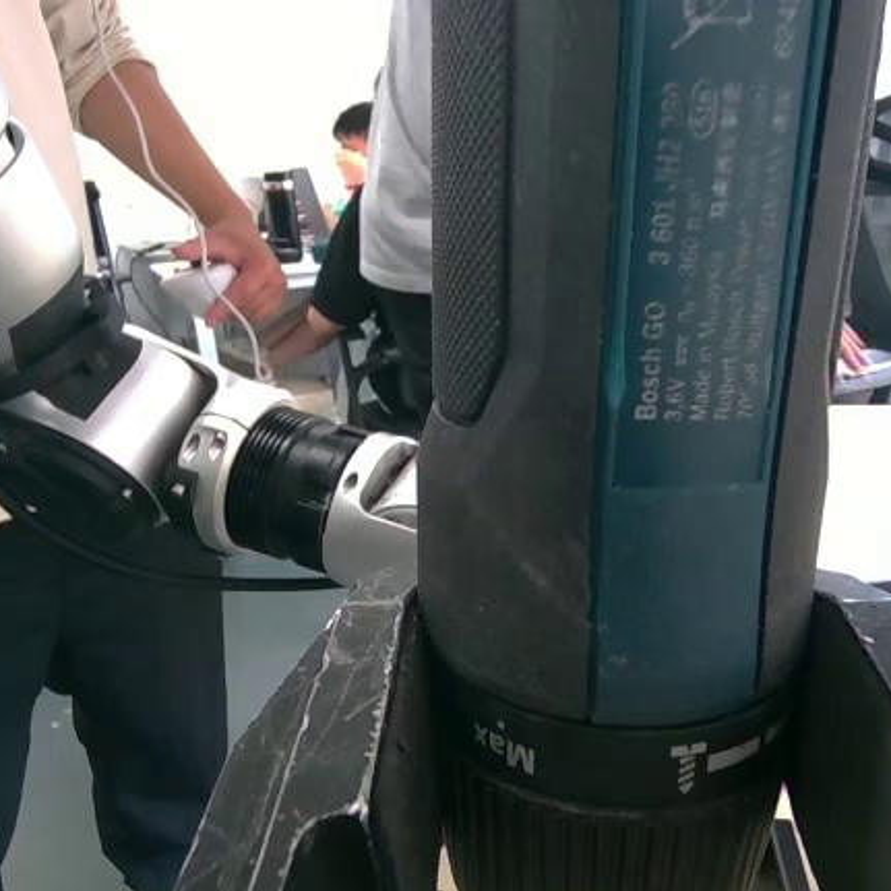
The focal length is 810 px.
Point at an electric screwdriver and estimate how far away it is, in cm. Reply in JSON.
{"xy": [650, 160], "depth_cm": 5.6}
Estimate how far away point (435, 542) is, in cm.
7.3
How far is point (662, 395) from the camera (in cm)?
6.0
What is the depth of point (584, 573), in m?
0.065
